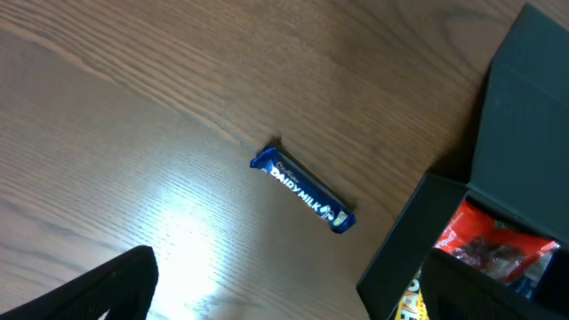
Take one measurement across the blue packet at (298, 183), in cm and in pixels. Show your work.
Real span ≈ 14.4 cm
Opposite edges: (258, 152), (352, 225)
Span in pixels = sqrt((352 - 258)^2 + (225 - 152)^2) = 119 px
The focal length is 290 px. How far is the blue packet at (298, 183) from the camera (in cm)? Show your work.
Distance = focal length * real span / span in pixels = 290 * 14.4 / 119 = 35.1 cm
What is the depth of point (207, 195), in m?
0.360
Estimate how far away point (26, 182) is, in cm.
34.6
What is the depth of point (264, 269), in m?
0.378
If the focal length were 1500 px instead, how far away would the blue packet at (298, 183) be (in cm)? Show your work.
Distance = focal length * real span / span in pixels = 1500 * 14.4 / 119 = 181.5 cm
